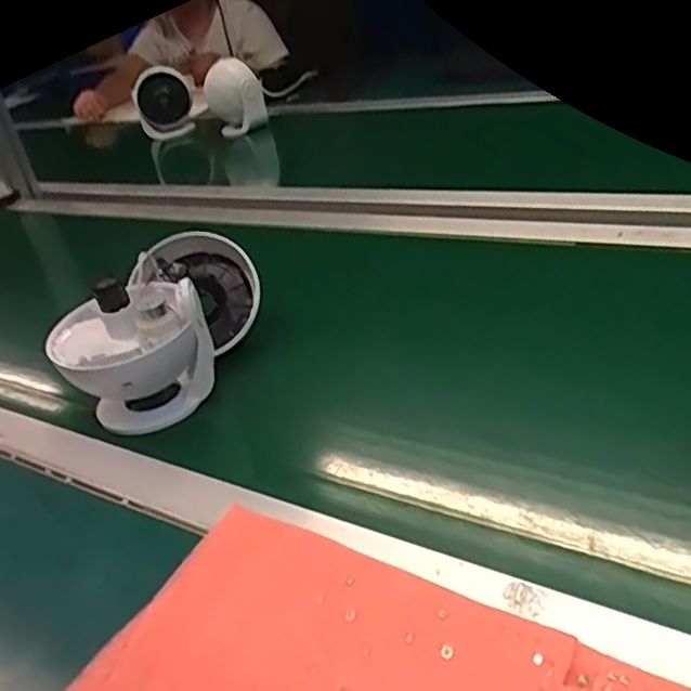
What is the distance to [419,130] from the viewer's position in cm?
157.8

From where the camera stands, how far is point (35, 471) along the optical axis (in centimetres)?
53.6

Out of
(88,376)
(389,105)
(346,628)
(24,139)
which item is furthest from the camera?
(389,105)

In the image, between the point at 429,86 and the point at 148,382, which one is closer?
the point at 148,382

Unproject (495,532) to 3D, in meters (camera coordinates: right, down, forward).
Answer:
(0.086, 0.107, 0.400)

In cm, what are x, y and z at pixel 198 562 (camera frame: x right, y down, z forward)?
(-8.3, 12.3, 39.9)

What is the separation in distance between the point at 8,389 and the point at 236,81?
28.81 inches

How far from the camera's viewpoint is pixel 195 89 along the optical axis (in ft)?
4.646

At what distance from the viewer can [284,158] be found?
1374 millimetres

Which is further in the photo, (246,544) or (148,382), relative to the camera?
(148,382)

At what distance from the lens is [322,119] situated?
1415 mm

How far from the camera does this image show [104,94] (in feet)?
5.095

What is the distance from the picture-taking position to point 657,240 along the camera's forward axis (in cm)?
65.0

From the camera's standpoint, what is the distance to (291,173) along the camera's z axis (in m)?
1.411

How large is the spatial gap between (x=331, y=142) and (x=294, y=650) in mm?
1259

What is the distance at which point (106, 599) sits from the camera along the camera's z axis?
0.563 meters

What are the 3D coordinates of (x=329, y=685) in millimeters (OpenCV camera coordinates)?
(-7, 156, 322)

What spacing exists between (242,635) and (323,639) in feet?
0.135

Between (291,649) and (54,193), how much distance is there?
1.006m

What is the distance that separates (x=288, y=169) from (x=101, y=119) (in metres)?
0.461

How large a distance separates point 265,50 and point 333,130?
20.26 inches

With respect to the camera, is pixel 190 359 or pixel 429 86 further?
pixel 429 86

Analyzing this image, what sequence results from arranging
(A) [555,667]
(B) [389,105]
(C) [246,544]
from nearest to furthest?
1. (A) [555,667]
2. (C) [246,544]
3. (B) [389,105]
